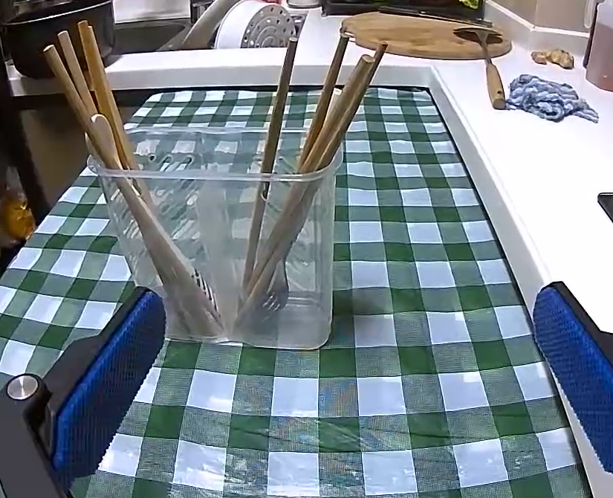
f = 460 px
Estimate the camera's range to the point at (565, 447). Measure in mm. ~247 mm
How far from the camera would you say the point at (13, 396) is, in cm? ~7.2 cm
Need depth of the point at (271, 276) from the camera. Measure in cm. ~29.9 cm
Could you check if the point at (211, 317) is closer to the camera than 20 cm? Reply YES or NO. NO
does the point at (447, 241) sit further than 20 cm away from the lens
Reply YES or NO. YES
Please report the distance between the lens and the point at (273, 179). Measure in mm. ~245 mm
